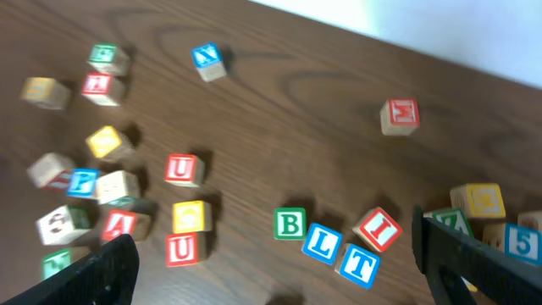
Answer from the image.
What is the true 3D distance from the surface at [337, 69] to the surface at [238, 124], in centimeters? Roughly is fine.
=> Somewhere around 14 cm.
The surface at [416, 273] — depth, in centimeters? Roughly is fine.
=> About 27 cm.
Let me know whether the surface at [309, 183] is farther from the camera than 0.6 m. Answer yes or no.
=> No
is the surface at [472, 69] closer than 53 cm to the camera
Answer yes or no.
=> Yes
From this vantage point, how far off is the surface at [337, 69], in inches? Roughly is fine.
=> It's 14 in away.
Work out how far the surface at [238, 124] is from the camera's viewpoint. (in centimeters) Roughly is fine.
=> 34 cm from the camera.
